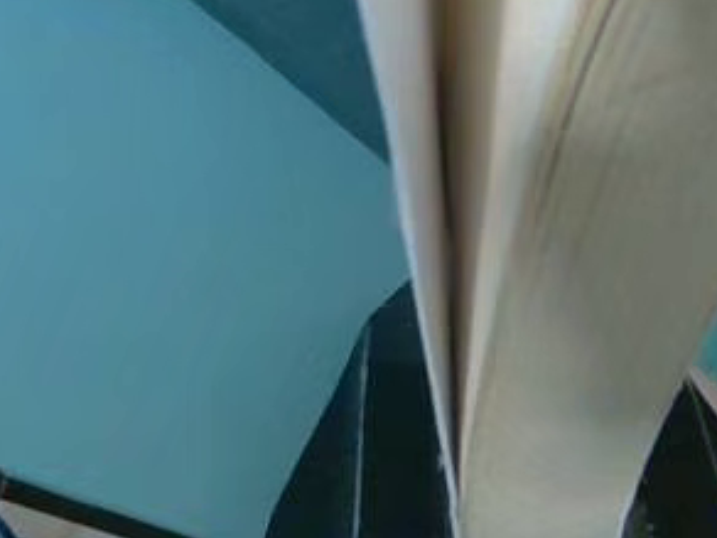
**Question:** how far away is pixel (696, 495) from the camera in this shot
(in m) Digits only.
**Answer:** 0.071

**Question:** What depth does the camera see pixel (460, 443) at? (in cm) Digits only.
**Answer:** 6.7

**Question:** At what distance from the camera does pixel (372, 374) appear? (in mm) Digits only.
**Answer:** 80

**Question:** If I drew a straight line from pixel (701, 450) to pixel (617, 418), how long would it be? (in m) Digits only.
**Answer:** 0.015

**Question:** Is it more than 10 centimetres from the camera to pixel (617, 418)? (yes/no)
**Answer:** no

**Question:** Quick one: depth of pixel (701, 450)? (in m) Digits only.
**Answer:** 0.075

